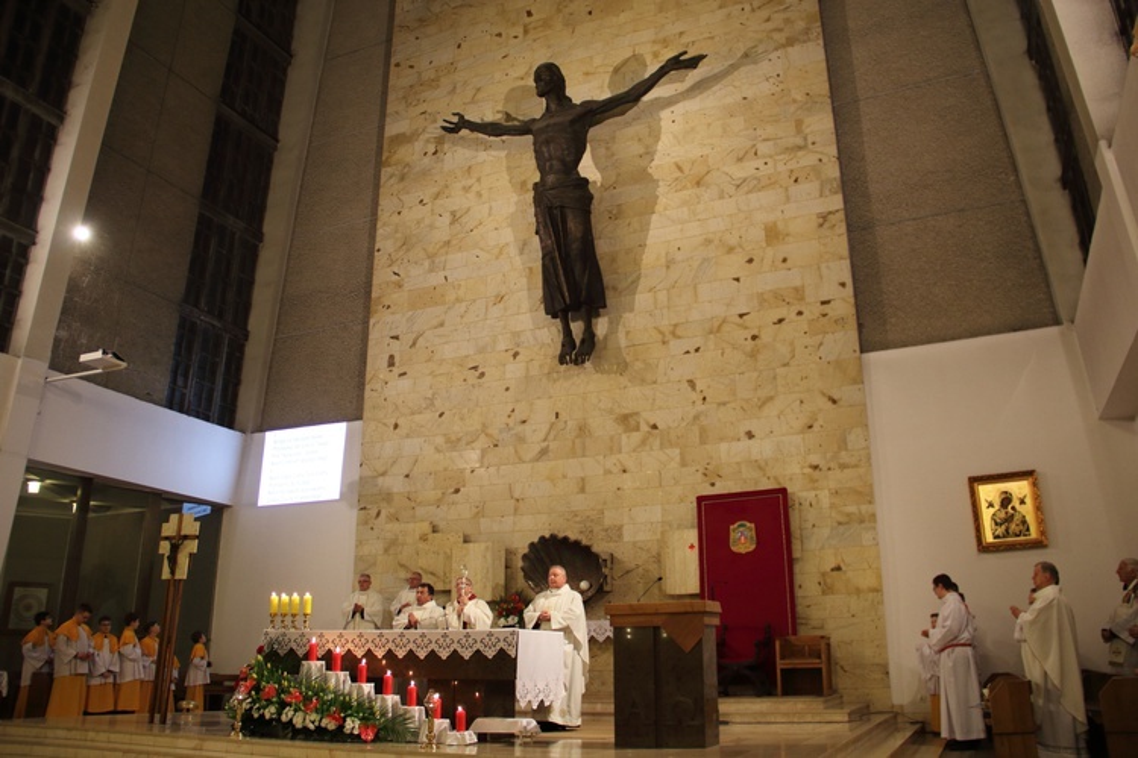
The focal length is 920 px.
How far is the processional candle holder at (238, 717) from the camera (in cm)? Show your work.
Endpoints: (239, 695), (236, 738)
True span ≈ 28.9 cm
Span in pixels = √((239 - 236)² + (738 - 695)²) = 43 px
Depth = focal length × true span / span in pixels = 920 × 28.9 / 43 = 618.3 cm
